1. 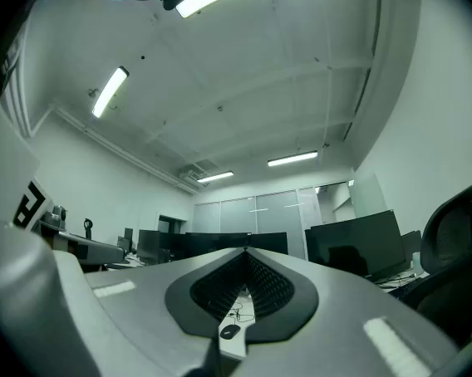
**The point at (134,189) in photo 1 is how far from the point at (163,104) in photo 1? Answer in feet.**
7.4 feet

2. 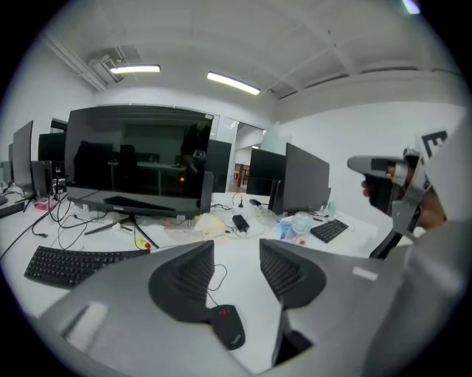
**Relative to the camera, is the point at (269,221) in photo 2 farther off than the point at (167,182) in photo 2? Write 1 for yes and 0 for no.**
1

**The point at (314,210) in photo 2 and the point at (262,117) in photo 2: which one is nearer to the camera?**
The point at (314,210) in photo 2

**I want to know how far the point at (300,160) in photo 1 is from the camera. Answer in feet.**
10.6 feet

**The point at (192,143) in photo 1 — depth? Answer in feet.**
10.5 feet

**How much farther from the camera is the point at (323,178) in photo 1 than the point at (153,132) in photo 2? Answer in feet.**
8.3 feet

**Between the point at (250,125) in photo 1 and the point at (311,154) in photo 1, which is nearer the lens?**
The point at (311,154) in photo 1

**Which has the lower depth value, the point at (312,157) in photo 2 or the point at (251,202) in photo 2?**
The point at (312,157) in photo 2

